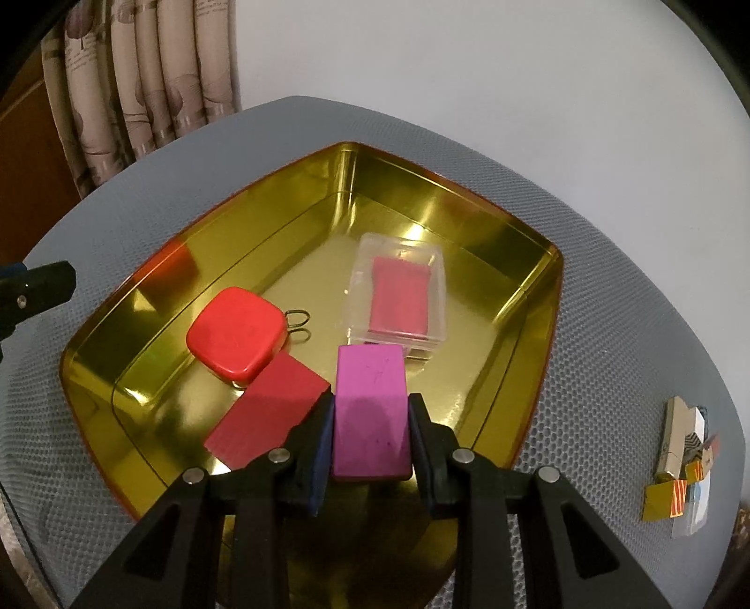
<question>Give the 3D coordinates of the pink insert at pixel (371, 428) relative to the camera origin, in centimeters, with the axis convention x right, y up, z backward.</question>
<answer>(0.0, -4.2, -10.1)</answer>
